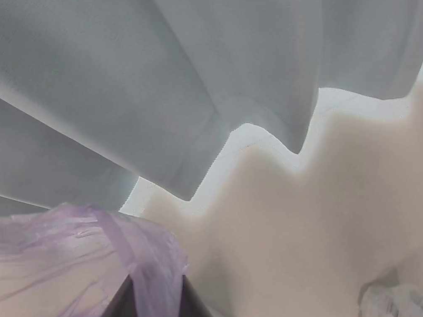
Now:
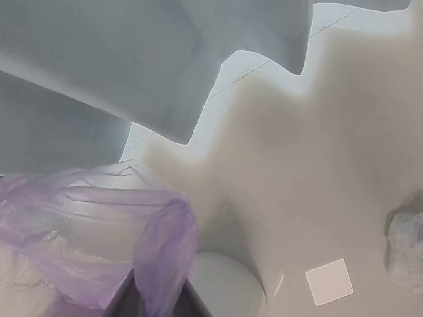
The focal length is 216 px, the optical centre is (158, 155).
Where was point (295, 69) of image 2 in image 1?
[295, 147]
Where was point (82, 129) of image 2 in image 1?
[97, 172]
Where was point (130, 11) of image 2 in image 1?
[161, 87]
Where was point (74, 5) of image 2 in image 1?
[118, 80]
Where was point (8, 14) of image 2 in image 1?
[64, 81]
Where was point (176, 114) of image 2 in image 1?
[184, 175]
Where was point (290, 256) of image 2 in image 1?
[270, 315]
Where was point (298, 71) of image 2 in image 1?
[297, 150]
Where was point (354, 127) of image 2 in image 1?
[342, 204]
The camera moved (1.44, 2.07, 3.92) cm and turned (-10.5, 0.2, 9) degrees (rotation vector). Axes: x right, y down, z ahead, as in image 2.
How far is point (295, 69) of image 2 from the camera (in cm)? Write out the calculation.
Match in image 1: (295, 147)
Lens distortion: too large to triangulate
Depth by eye ~ 26.6 cm
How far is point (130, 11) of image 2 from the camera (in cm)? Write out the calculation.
Match in image 1: (161, 87)
Lens distortion: too large to triangulate
Depth by eye ~ 18.8 cm
